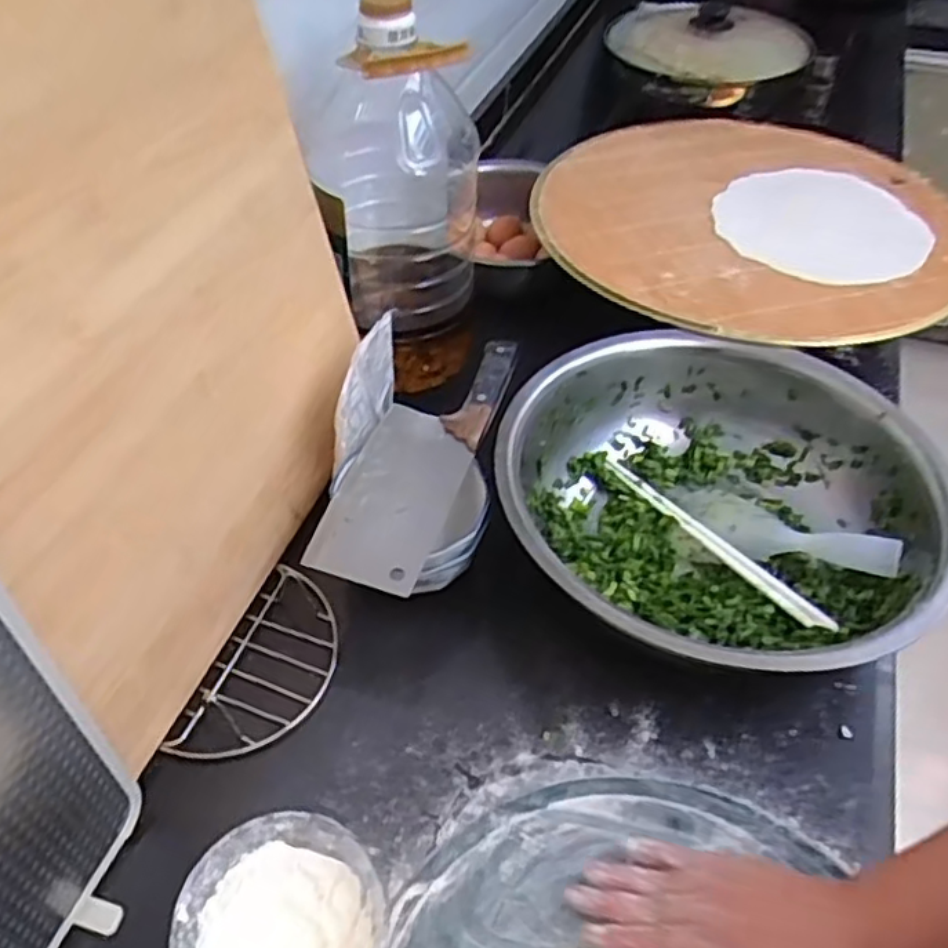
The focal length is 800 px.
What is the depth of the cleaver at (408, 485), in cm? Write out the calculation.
Opposite edges: (499, 340), (383, 593)
Real size ≈ 22.8 cm
Apparent size = sqrt((499 - 383)^2 + (593 - 340)^2) = 278 px
Depth = focal length * real size / apparent size = 800 * 22.8 / 278 = 65.6 cm
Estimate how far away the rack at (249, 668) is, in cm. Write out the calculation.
Opposite edges: (306, 574), (184, 760)
Real size ≈ 17.3 cm
Apparent size = sqrt((306 - 184)^2 + (760 - 574)^2) = 222 px
Depth = focal length * real size / apparent size = 800 * 17.3 / 222 = 62.3 cm
